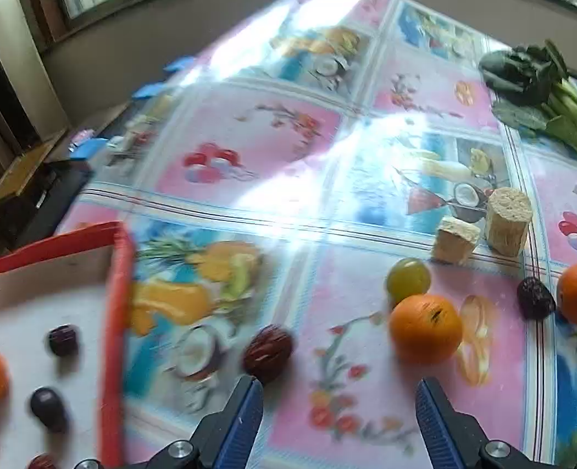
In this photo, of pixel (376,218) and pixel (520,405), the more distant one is pixel (376,218).
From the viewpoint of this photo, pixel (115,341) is 162 mm away.
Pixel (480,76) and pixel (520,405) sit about 378 mm from each other.
